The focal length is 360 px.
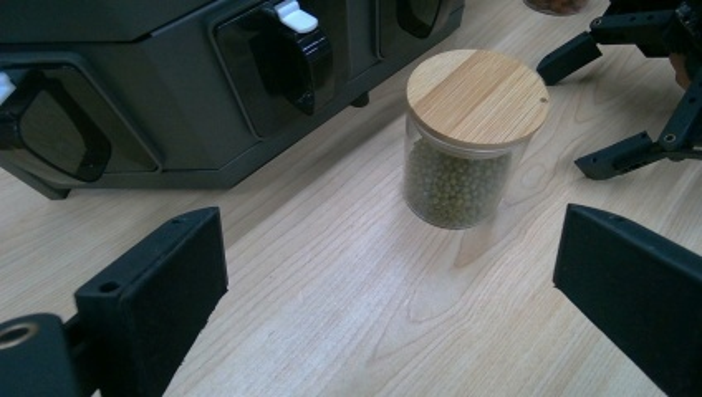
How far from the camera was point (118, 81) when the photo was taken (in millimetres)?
150

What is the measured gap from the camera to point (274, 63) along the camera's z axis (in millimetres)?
175

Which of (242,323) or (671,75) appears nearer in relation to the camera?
(242,323)

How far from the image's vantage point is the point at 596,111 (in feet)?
0.872

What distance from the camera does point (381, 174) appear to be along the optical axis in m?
0.238

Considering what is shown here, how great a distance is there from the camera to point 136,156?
18.8cm

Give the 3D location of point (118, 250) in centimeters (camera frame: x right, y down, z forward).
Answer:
(-13.7, 3.0, 21.0)

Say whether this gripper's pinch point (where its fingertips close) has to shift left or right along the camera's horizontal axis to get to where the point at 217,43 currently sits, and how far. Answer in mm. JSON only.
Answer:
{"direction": "left", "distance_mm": 65}

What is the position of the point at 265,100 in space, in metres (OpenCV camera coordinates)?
(-0.044, -0.051, 0.186)

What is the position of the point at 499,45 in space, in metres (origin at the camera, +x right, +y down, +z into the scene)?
(0.131, -0.137, 0.318)

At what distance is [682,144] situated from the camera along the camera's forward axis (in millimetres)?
181

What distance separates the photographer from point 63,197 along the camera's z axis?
0.232 m

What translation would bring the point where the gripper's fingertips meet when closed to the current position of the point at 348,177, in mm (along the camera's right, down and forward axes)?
(-12, -21, 123)

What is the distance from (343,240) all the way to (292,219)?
1.37 inches

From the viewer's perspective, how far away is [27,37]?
0.450 ft

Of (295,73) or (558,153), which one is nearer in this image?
(295,73)

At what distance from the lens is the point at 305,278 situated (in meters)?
0.197

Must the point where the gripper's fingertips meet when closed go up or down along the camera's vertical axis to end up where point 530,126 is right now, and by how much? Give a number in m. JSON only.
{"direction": "up", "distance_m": 0.037}

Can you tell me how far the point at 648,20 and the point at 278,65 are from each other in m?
0.220

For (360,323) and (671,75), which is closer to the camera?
(360,323)

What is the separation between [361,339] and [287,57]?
0.465 feet

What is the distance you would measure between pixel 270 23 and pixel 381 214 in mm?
120

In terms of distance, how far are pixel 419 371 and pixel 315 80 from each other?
14.5 centimetres

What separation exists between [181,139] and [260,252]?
0.243 feet

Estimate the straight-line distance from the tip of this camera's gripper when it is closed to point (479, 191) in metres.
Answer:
0.086
